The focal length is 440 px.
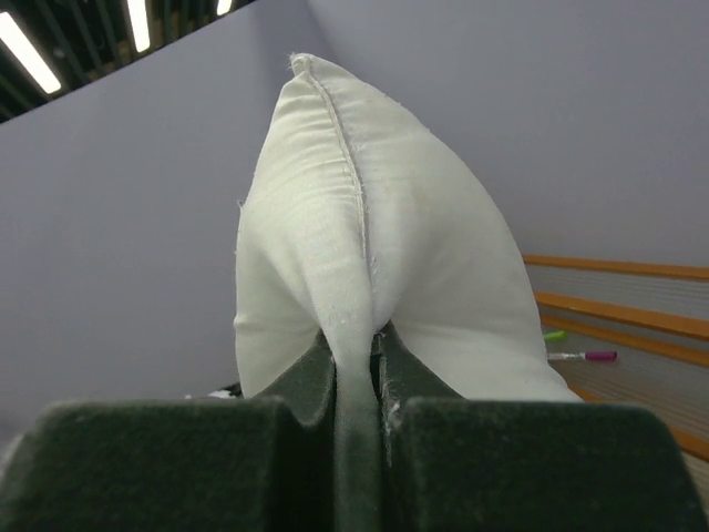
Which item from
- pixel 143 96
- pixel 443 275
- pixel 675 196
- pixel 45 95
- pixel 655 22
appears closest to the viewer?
pixel 443 275

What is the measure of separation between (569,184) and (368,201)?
0.55m

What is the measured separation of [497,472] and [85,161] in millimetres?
900

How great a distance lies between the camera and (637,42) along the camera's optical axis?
0.44m

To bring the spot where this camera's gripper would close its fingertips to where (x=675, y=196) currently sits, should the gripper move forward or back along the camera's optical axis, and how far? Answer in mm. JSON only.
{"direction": "forward", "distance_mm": 335}

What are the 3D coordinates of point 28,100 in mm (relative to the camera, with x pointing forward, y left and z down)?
(2901, 2253, -1159)

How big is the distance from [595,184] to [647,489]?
2.031ft

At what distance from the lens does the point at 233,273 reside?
2.804 feet

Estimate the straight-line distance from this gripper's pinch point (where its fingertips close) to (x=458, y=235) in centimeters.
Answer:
4.6

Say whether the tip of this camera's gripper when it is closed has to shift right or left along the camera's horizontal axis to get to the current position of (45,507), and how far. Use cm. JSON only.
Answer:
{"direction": "left", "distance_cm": 2.1}

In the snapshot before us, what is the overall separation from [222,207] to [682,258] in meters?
0.74

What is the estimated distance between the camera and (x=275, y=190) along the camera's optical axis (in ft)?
0.49

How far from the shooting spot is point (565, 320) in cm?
74.4

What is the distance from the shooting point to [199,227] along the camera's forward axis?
0.83 meters

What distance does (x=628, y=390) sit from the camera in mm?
579

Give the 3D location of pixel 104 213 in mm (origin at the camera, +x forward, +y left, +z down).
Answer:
(770, 460, -105)

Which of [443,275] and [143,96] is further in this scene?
[143,96]

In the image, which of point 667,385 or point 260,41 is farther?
point 260,41

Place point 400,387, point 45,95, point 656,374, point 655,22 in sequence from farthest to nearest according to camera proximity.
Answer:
point 45,95, point 656,374, point 655,22, point 400,387

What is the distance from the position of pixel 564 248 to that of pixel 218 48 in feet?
2.33

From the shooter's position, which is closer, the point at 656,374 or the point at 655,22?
the point at 655,22

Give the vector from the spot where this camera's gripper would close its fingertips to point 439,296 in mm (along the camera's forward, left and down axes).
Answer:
(3, -28, -7)

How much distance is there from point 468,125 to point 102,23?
2.99 m

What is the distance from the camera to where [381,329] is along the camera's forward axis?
12.1 cm

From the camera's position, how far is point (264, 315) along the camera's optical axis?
15.4cm

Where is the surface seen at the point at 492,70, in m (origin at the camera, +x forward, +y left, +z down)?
(0.603, -0.182, -0.282)

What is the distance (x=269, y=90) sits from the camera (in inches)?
33.38
